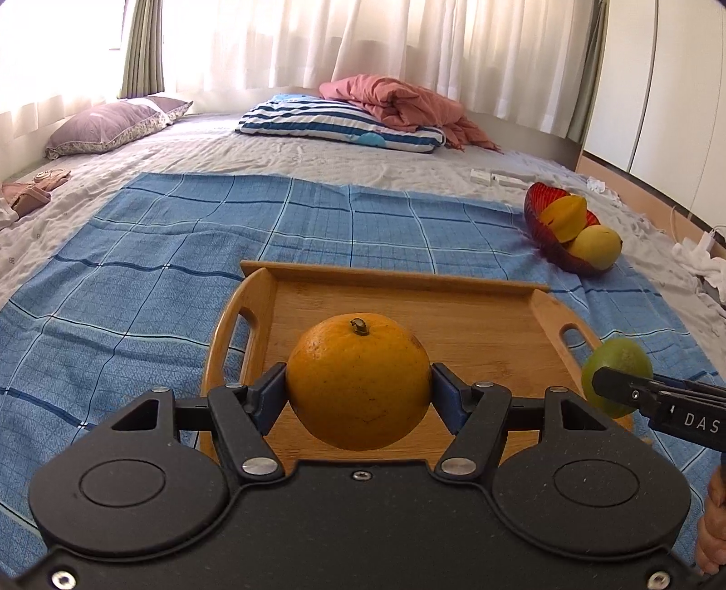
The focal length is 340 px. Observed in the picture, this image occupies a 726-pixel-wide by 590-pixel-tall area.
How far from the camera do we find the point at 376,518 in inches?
1.85

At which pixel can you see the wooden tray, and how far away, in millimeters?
(477, 312), 356 millimeters

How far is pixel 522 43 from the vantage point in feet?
4.08

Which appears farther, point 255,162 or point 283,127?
point 283,127

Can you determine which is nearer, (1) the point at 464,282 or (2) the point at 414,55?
(1) the point at 464,282

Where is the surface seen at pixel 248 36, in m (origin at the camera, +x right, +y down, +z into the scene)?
(-0.521, -1.154, 1.184)

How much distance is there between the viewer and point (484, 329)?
0.34m

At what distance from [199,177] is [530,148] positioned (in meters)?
1.69

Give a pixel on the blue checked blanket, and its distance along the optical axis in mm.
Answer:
(135, 282), 324 mm

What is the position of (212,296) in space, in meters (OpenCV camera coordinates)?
(-0.153, 0.011, 0.325)

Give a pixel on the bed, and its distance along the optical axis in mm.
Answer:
(236,145), 887 mm

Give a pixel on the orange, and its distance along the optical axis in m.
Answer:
[358,381], 0.118 m

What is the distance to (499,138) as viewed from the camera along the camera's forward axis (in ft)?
5.09

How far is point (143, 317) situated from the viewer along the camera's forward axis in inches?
11.14

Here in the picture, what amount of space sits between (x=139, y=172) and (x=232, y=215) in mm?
418

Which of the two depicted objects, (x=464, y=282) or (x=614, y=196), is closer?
(x=464, y=282)

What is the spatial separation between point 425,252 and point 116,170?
73.4 cm

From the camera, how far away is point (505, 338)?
1.078 ft

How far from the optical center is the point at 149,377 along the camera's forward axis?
227 mm

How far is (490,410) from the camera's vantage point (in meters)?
0.08

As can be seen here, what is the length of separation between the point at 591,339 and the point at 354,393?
1.004 ft
